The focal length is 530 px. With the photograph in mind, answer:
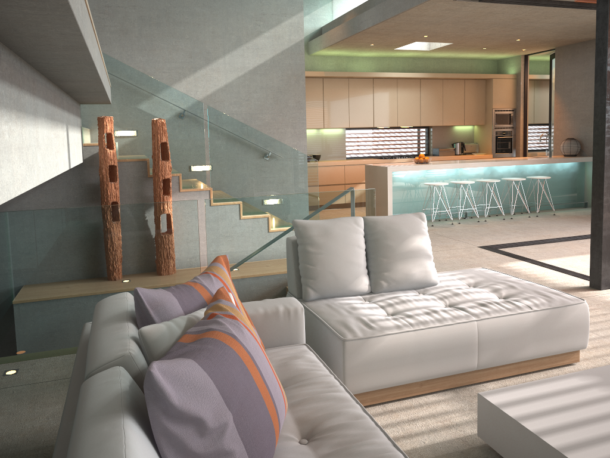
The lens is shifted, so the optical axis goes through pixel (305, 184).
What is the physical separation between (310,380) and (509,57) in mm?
10672

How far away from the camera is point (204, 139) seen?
5.77 metres

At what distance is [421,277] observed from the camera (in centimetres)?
343

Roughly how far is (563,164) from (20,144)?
30.0 feet

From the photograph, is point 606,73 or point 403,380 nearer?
point 403,380

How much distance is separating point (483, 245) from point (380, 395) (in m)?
4.19

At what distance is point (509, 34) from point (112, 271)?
742 cm

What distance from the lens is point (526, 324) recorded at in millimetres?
2953

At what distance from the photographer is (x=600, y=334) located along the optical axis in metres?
3.61

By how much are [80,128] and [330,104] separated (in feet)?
18.8

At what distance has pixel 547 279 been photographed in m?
4.94

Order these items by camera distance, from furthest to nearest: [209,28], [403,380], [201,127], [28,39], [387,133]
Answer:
[387,133], [209,28], [201,127], [403,380], [28,39]

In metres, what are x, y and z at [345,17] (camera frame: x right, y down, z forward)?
(0.70, -2.91, 9.19)

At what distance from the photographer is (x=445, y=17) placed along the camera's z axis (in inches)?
282

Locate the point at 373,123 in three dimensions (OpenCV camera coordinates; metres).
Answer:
(1.34, -1.20, 10.35)

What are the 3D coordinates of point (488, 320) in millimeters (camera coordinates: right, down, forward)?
(1002, 742, 2879)

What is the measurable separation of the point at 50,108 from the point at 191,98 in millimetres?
2614

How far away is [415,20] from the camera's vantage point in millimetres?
7295

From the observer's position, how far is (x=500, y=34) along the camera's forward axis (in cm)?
856

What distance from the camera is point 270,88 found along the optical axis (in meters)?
7.32

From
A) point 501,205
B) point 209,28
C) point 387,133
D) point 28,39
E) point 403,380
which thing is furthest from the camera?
point 387,133

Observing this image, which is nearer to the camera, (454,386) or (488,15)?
(454,386)

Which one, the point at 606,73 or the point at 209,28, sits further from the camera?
the point at 209,28
